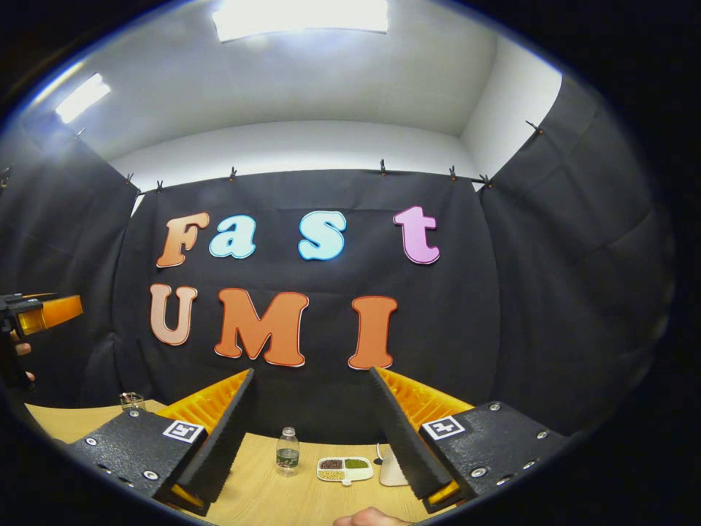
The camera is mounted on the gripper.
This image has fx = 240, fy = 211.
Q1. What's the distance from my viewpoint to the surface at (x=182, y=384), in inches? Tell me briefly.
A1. Roughly 24.8 in from the viewpoint.

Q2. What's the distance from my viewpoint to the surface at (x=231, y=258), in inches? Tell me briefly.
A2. Roughly 33.1 in from the viewpoint.

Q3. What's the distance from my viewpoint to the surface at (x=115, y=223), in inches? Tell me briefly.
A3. Roughly 27.7 in from the viewpoint.

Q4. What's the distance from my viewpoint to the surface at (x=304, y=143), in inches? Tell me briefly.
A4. Roughly 68.6 in from the viewpoint.

